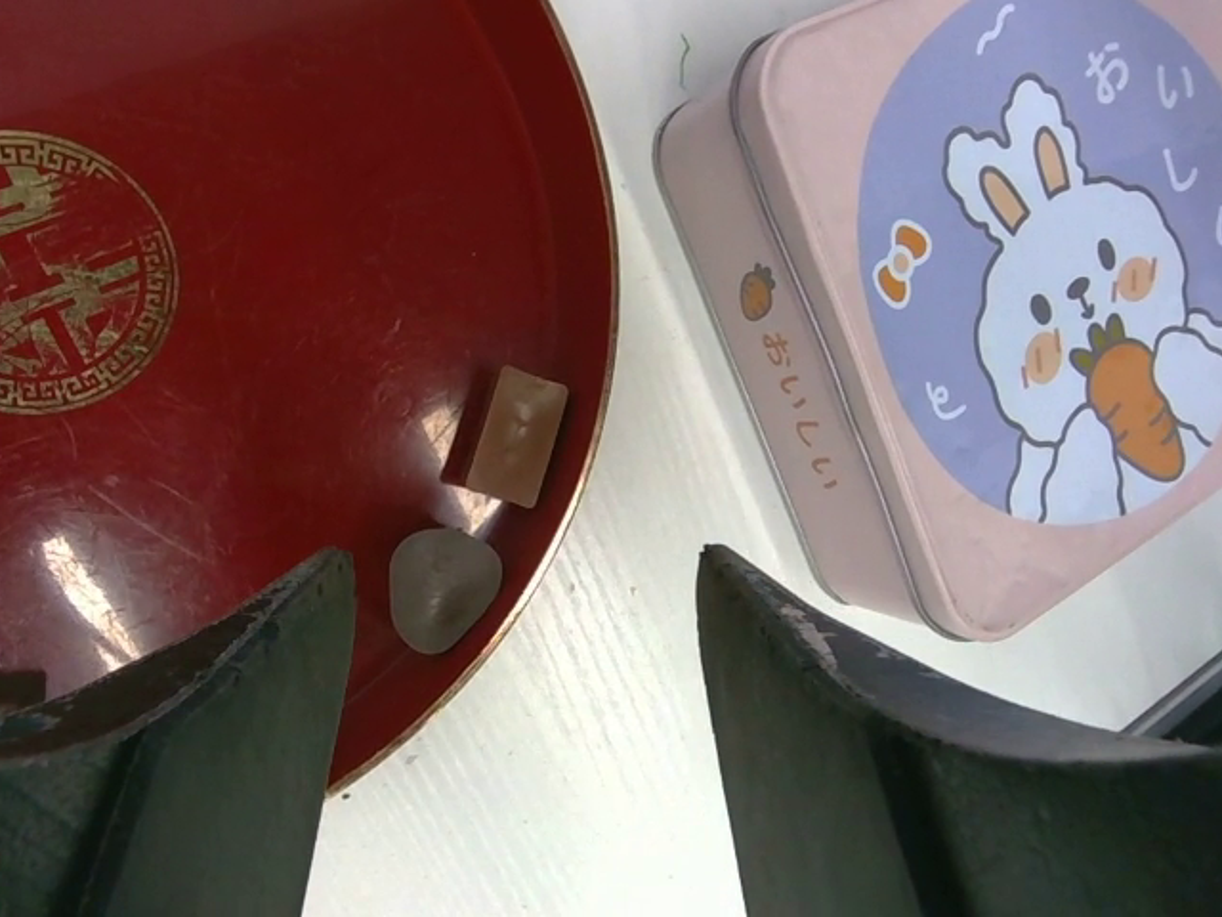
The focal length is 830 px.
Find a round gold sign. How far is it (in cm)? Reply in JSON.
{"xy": [18, 243], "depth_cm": 20.5}
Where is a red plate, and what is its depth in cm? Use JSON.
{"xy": [147, 249], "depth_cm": 21.5}
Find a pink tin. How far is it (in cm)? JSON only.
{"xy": [974, 182], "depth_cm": 23.0}
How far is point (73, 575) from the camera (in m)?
0.21
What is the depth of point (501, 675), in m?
0.25
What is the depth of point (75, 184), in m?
0.21
